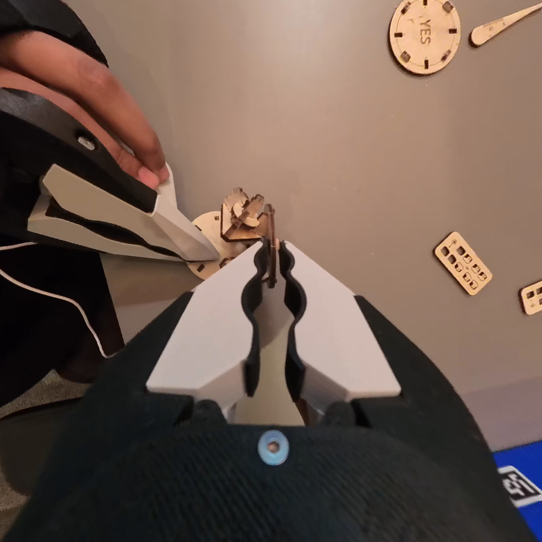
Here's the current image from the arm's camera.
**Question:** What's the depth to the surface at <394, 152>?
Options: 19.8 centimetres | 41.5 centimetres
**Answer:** 19.8 centimetres

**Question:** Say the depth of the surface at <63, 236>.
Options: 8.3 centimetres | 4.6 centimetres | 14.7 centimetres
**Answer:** 14.7 centimetres

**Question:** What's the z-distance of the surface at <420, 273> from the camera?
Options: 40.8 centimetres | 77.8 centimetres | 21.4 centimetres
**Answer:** 21.4 centimetres

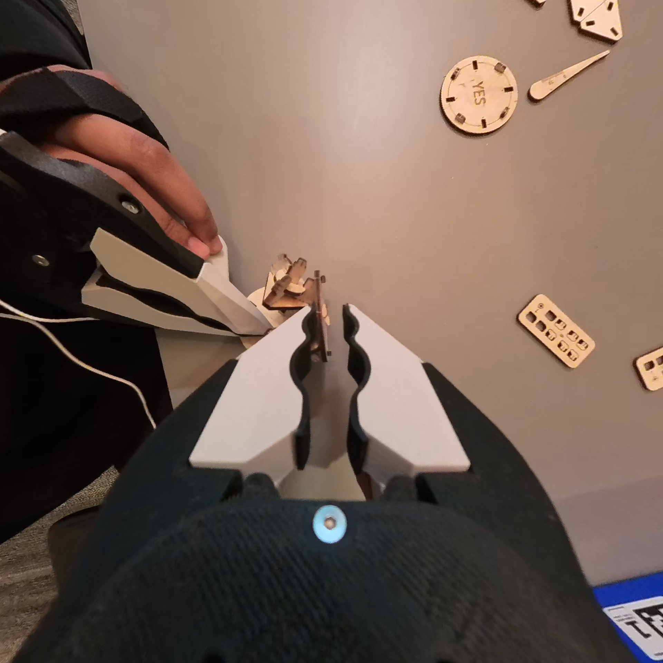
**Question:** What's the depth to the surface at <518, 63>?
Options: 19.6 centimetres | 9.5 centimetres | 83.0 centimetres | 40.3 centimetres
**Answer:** 19.6 centimetres

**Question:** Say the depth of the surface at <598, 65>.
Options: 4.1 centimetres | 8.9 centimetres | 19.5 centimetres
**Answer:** 19.5 centimetres

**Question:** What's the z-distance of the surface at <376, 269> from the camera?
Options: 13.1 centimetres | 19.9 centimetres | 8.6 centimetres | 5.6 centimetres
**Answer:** 19.9 centimetres

